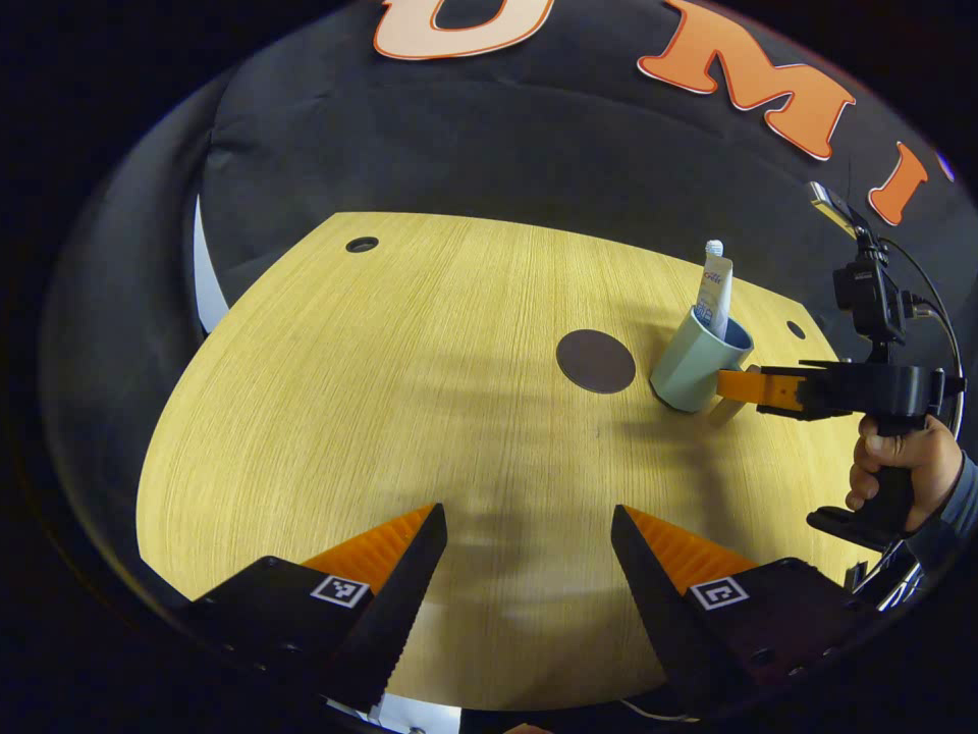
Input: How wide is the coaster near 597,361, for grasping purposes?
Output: roughly 3 in
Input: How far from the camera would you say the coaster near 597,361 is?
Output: roughly 13 in
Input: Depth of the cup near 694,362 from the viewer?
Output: roughly 10 in
